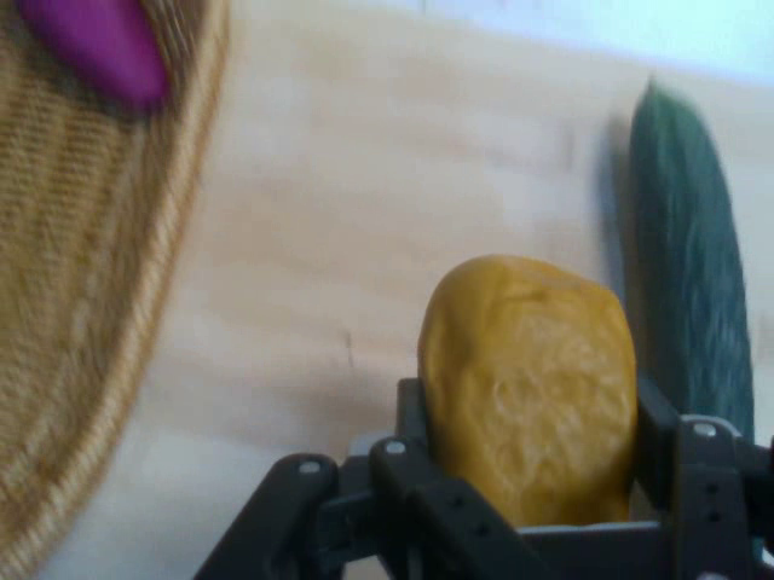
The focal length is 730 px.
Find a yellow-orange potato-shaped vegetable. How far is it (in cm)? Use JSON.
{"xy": [527, 349], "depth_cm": 15.3}
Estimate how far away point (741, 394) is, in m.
0.269
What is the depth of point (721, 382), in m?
0.267
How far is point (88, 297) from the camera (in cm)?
29.6
